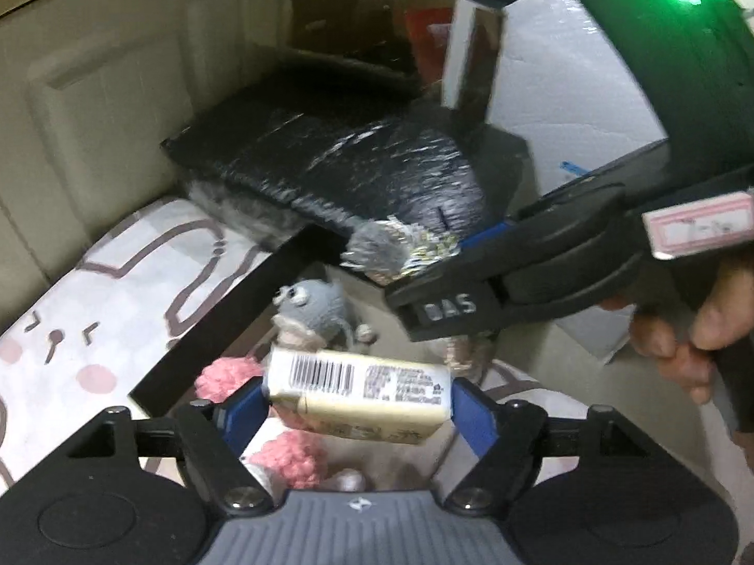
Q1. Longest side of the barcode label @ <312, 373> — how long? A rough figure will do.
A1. around 2 cm

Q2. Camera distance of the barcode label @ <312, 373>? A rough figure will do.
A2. around 14 cm

